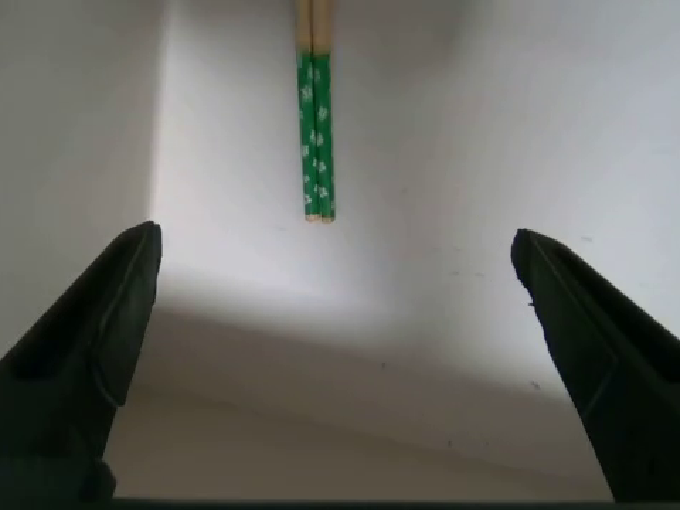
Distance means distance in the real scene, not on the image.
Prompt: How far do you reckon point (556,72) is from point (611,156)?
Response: ~4.5 cm

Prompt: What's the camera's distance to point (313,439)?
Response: ~27.0 cm

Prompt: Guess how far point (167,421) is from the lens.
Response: ~25.4 cm

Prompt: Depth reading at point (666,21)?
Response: ~18.5 cm

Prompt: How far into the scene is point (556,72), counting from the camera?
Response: ~19.5 cm

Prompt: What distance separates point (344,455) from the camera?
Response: ~26.6 cm

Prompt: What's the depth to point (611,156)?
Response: ~20.9 cm

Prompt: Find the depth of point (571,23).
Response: ~18.7 cm

